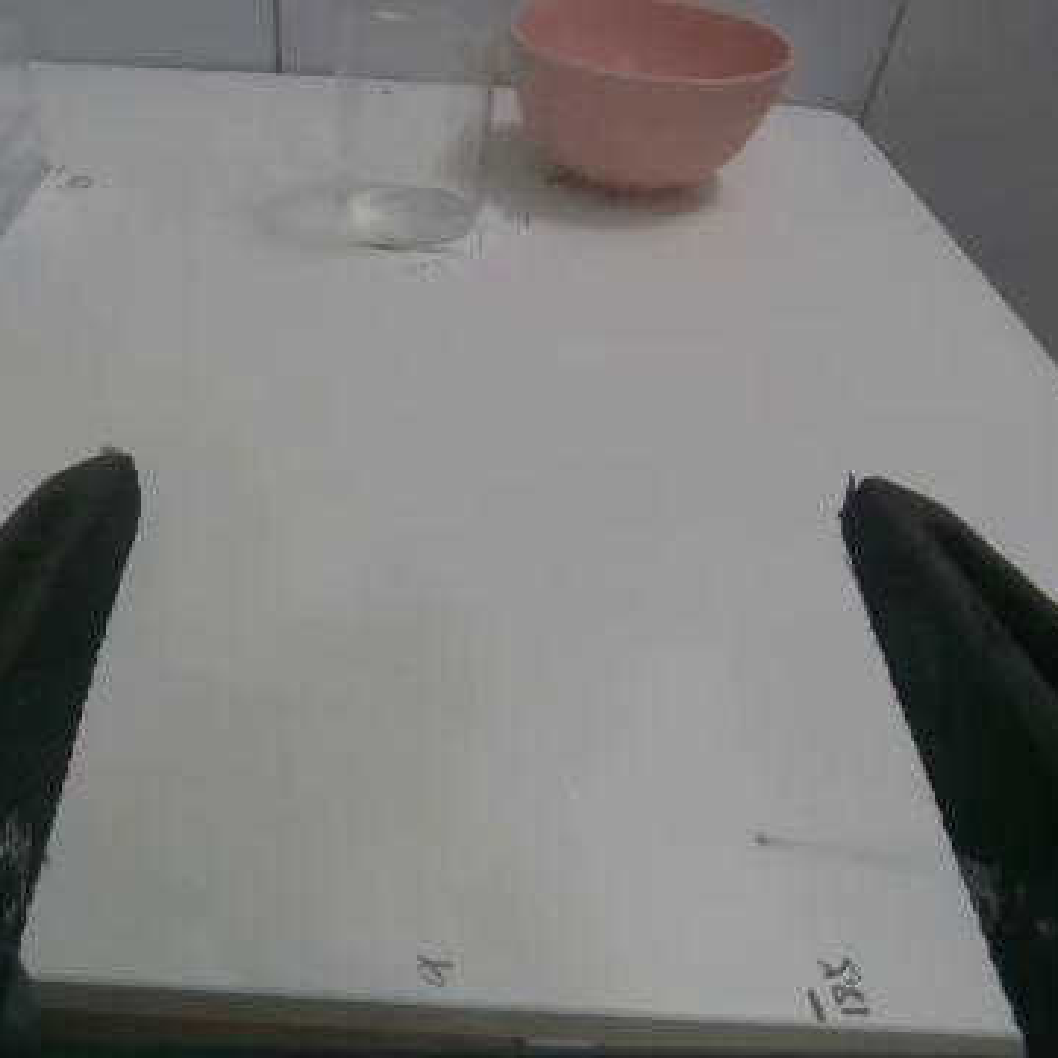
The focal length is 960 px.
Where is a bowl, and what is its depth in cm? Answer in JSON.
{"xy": [648, 104], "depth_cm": 45.1}
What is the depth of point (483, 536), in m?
0.318
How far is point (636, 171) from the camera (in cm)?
48.9
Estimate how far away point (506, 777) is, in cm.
25.0
